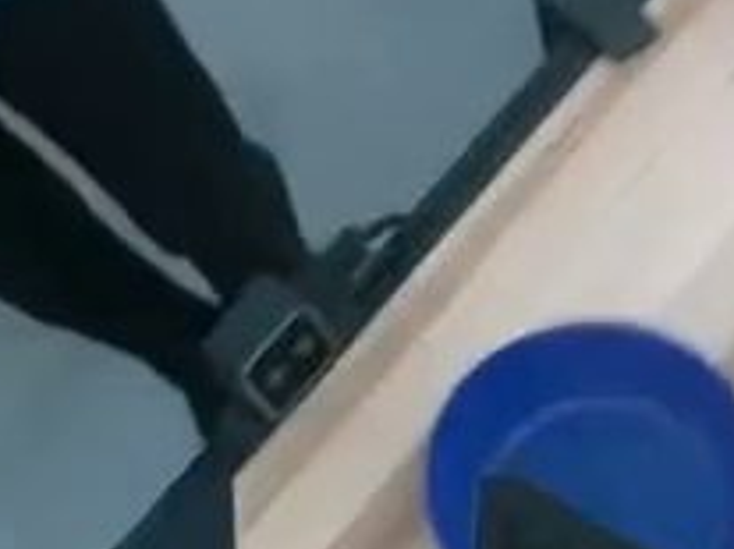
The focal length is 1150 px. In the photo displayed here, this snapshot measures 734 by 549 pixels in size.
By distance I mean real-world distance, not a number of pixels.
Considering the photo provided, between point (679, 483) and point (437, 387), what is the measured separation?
10.5 cm

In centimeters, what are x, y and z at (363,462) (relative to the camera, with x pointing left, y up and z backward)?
(0.3, -8.0, -49.0)

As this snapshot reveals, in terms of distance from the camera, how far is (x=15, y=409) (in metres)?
1.552

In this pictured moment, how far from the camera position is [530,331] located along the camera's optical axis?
501mm

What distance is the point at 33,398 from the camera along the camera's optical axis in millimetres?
1555

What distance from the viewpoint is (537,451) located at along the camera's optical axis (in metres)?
0.473

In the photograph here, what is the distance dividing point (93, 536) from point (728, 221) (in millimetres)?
1115

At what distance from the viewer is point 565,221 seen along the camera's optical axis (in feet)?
1.711

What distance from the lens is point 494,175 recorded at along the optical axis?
0.541m

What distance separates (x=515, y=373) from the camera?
46.3cm

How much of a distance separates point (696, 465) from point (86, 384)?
3.960 feet

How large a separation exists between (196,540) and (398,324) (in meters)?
0.431

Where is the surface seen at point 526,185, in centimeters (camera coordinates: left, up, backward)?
(-7.1, 4.0, -53.5)

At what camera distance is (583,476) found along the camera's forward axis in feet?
1.519

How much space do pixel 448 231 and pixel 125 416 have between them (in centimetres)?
105.6

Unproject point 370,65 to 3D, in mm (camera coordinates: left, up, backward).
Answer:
(0, 296, -1654)

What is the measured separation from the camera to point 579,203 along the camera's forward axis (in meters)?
0.523
